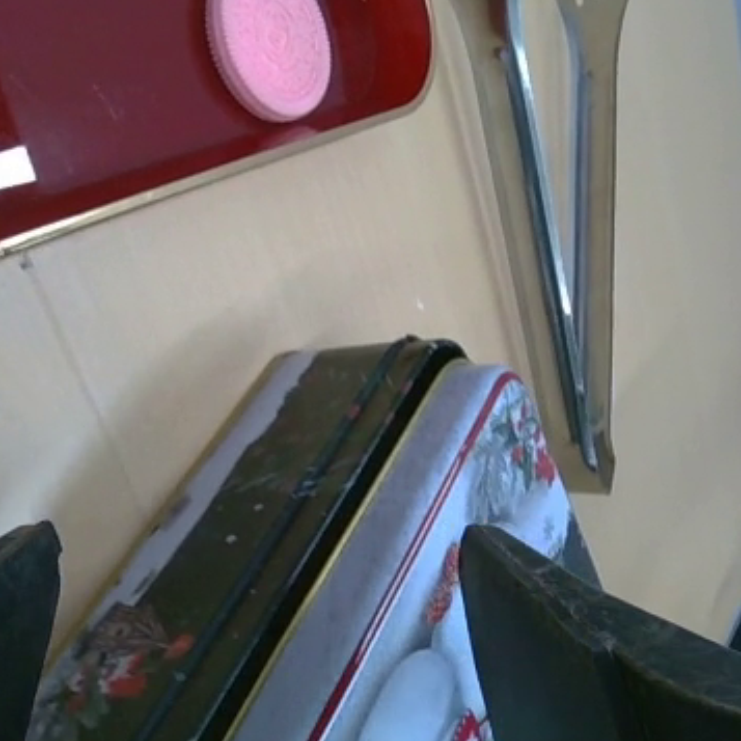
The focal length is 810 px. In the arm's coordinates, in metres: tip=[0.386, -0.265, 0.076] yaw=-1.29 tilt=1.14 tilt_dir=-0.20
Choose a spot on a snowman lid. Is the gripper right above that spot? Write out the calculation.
Snowman lid: at (412, 710)
Spot straight below the gripper: (82, 530)
Gap right in the image ≈ 0.034 m
Gap up in the image ≈ -0.036 m
Image right, in the arm's axes = (cos(yaw), sin(yaw)) = (cos(-1.29), sin(-1.29)) = (0.277, -0.961)
Image up, in the arm's axes = (-sin(yaw), cos(yaw)) = (0.961, 0.277)
Move = gap right · image right + gap up · image up = 0.034 · (0.277, -0.961) + (-0.036) · (0.961, 0.277) = (-0.025, -0.043) m
Goal = tip + move = (0.386, -0.265) + (-0.025, -0.043) = (0.361, -0.308) m
Length of the move = √((-0.025)² + (-0.043)²) = 0.050 m
Lined up (within 0.02 m)? 0.050 ≥ 0.02, so no
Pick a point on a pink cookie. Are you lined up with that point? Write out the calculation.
Pink cookie: at (268, 34)
Spot straight below the gripper: (82, 530)
Gap right in the image ≈ 0.047 m
Gap up in the image ≈ 0.135 m
Image right, in the arm's axes = (cos(yaw), sin(yaw)) = (cos(-1.29), sin(-1.29)) = (0.277, -0.961)
Image up, in the arm's axes = (-sin(yaw), cos(yaw)) = (0.961, 0.277)
Move = gap right · image right + gap up · image up = 0.047 · (0.277, -0.961) + 0.135 · (0.961, 0.277) = (0.143, -0.008) m
Goal = tip + move = (0.386, -0.265) + (0.143, -0.008) = (0.529, -0.273) m
Length of the move = √(0.143² + (-0.008)²) = 0.143 m
Lined up (within 0.02 m)? 0.143 ≥ 0.02, so no
